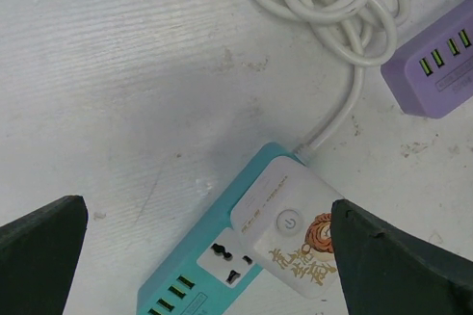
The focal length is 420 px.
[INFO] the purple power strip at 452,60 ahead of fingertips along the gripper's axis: 0.143 m
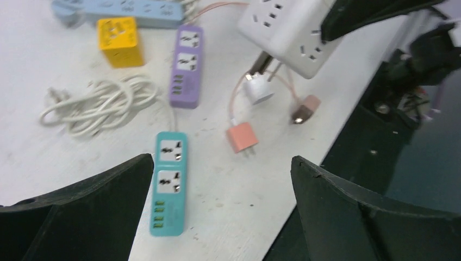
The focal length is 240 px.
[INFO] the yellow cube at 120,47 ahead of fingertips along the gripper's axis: 0.265 m
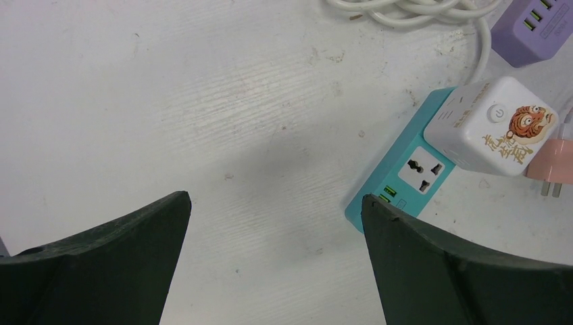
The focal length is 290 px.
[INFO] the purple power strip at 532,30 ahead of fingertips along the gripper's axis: 0.177 m
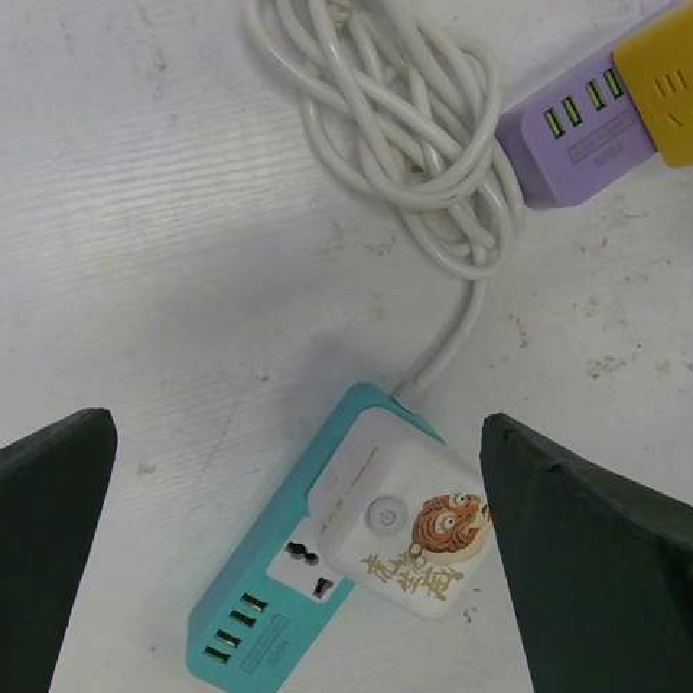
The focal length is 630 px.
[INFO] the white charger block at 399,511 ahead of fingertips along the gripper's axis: 0.017 m
